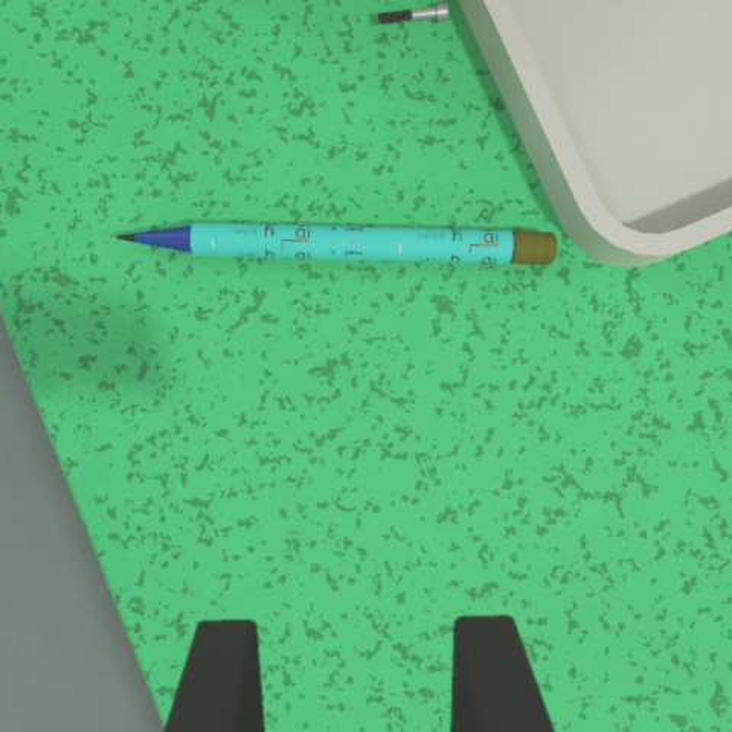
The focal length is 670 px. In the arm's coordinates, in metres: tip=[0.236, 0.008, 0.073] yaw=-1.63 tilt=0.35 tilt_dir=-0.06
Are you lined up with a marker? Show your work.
Marker: at (354, 243)
Where the gripper would land: (352, 512)
Offset right in the image ≈ 0.003 m
Offset up in the image ≈ 0.090 m
Image right, in the arm's axes = (cos(yaw), sin(yaw)) = (cos(-1.63), sin(-1.63)) = (-0.059, -0.998)
Image up, in the arm's axes = (-sin(yaw), cos(yaw)) = (0.998, -0.059)
Move = offset right × image right + offset up × image up = 0.003 × (-0.059, -0.998) + 0.090 × (0.998, -0.059) = (0.090, -0.008) m
New position = tip + move = (0.236, 0.008) + (0.090, -0.008) = (0.326, 0.000) m
Distance to move = √(0.090² + (-0.008)²) = 0.090 m
Lined up (within 0.02 m)? 0.090 ≥ 0.02, so no
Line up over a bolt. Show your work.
Bolt: at (415, 14)
Where the gripper would land: (352, 512)
Offset right in the image ≈ 0.026 m
Offset up in the image ≈ 0.171 m
Image right, in the arm's axes = (cos(yaw), sin(yaw)) = (cos(-1.63), sin(-1.63)) = (-0.059, -0.998)
Image up, in the arm's axes = (-sin(yaw), cos(yaw)) = (0.998, -0.059)
Move = offset right × image right + offset up × image up = 0.026 × (-0.059, -0.998) + 0.171 × (0.998, -0.059) = (0.169, -0.036) m
New position = tip + move = (0.236, 0.008) + (0.169, -0.036) = (0.405, -0.028) m
Distance to move = √(0.169² + (-0.036)²) = 0.173 m
Lined up to begin with (within 0.02 m)? 0.173 ≥ 0.02, so no
